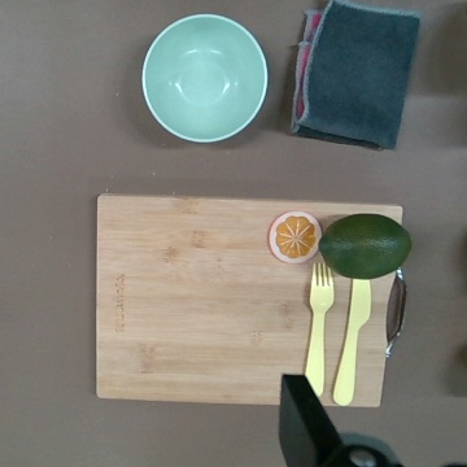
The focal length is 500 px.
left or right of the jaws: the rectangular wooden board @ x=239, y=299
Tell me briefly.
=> Confirmed: right.
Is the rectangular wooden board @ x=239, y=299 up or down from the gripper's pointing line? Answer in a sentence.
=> Go down.
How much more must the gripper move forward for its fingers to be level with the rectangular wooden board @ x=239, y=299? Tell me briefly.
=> 38.8 cm more.
